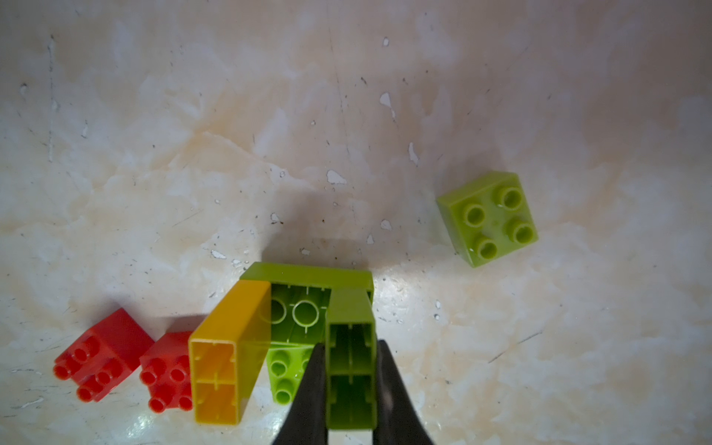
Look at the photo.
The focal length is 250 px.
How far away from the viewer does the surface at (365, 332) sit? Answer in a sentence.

Its depth is about 8.0 cm.

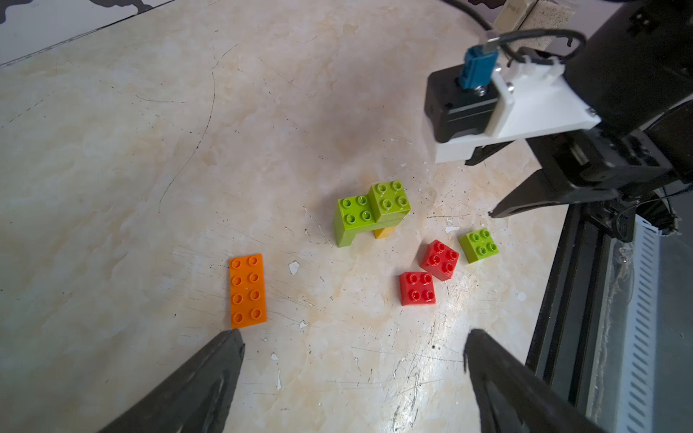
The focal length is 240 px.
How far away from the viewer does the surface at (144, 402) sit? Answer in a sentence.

Its depth is about 6.0 cm.

